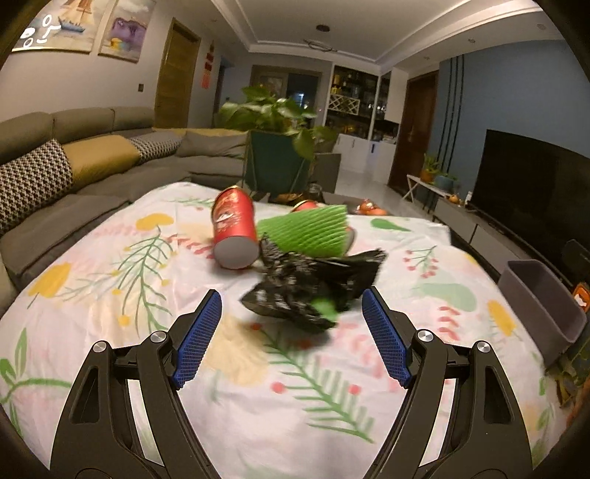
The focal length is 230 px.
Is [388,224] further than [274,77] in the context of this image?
No

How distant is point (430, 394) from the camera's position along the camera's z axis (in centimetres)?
4.3

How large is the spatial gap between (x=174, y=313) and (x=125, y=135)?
6.413ft

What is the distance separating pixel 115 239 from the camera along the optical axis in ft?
0.76

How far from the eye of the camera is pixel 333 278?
0.707 feet

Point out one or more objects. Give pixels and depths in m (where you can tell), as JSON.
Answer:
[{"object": "sofa", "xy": [74, 176]}, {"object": "grey bin", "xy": [545, 306]}, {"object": "green foam net sleeve", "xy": [308, 230]}, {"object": "red chip can", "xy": [234, 230], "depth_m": 0.230}, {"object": "potted plant", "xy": [280, 147], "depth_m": 0.482}, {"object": "crumpled black plastic bag", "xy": [313, 291], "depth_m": 0.184}]

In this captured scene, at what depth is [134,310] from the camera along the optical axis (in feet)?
0.51

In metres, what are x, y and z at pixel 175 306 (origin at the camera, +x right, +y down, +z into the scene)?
(-0.104, 0.063, 0.175)

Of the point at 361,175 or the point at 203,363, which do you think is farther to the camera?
the point at 361,175

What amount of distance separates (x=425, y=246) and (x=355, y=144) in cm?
456.4

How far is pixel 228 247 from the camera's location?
23.0 cm

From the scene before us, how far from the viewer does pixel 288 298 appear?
0.562 feet

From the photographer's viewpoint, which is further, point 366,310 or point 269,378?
point 269,378

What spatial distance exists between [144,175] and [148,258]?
1104 millimetres

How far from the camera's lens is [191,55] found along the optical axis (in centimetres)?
220.2

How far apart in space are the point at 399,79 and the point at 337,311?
467.0 centimetres

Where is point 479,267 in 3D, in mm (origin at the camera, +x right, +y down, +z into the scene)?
(356, 61, 313)

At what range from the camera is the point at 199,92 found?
284.3 centimetres
